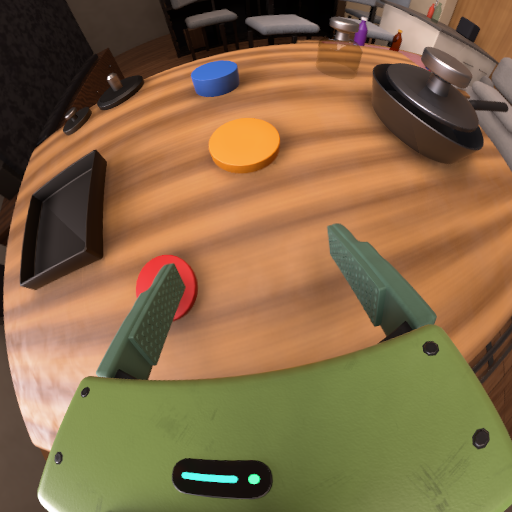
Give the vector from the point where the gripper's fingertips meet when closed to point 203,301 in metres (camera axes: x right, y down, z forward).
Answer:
(-0.039, 0.034, 0.024)

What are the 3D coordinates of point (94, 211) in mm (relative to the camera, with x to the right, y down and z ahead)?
(-168, -46, 185)

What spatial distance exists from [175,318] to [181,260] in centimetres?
4.7

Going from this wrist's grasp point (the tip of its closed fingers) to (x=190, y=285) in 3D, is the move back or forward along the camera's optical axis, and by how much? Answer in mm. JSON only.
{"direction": "forward", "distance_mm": 21}

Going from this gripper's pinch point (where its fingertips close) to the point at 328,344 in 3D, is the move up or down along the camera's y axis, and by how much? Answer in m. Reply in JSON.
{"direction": "down", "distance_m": 0.066}

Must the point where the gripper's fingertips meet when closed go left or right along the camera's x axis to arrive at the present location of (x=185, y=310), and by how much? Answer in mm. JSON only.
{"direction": "left", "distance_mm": 51}

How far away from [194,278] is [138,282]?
0.171 feet

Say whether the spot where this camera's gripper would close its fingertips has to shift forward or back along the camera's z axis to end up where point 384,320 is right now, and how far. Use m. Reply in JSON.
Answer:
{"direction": "back", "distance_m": 0.067}

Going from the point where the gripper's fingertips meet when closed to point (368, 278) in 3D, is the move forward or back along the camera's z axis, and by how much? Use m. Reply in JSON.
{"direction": "back", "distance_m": 0.062}

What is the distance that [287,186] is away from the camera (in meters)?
0.20

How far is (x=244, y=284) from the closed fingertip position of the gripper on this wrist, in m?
0.03

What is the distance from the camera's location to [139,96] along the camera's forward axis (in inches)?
10.64

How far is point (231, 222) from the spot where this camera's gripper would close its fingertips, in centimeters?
5.5

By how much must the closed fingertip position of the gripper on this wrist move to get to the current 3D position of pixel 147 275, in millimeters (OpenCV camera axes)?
(-88, 14, 25)

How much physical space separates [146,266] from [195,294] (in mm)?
51

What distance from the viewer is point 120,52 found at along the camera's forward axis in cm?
219.4

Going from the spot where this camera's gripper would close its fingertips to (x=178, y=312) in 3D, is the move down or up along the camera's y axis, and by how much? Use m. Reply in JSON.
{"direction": "down", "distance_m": 0.042}

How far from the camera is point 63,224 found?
0.20m

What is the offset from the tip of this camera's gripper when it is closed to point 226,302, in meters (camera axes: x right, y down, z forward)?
(-0.020, 0.034, 0.023)

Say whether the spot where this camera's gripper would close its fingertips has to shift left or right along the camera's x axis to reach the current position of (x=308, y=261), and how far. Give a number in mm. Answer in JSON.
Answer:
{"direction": "right", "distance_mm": 45}
